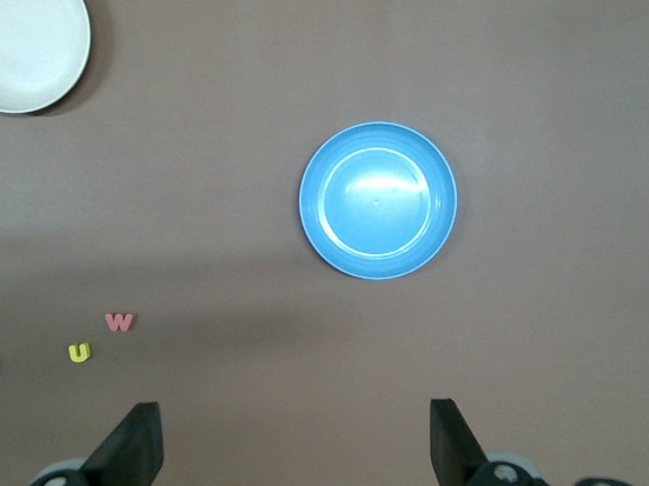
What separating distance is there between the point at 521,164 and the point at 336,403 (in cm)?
39.9

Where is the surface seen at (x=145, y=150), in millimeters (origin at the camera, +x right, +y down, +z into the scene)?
(-234, -122, 596)

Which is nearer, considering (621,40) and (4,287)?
(621,40)

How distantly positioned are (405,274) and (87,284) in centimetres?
42.1

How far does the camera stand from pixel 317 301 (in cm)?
60.4

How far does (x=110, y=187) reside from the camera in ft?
1.970

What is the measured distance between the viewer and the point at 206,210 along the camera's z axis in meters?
0.599

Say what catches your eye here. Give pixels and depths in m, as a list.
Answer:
- blue plate (378, 200): 0.586 m

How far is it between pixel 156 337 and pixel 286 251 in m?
0.211

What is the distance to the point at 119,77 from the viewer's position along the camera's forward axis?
59.0 centimetres

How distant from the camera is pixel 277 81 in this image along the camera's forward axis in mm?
586

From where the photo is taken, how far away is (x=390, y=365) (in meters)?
0.607

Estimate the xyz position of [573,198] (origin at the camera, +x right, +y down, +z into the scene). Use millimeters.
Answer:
(324, -58, 587)

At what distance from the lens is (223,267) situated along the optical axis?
0.604 metres

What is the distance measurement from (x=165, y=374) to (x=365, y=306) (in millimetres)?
285

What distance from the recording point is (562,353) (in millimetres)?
601
